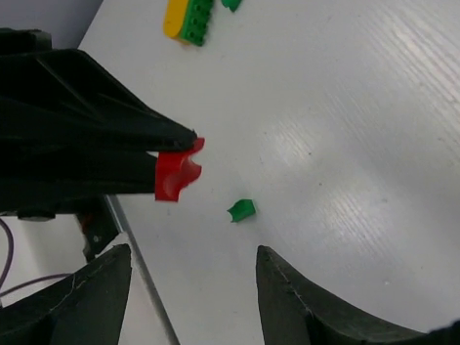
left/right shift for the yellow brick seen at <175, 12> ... Left: 37 millimetres.
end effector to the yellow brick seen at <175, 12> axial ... 415 millimetres.
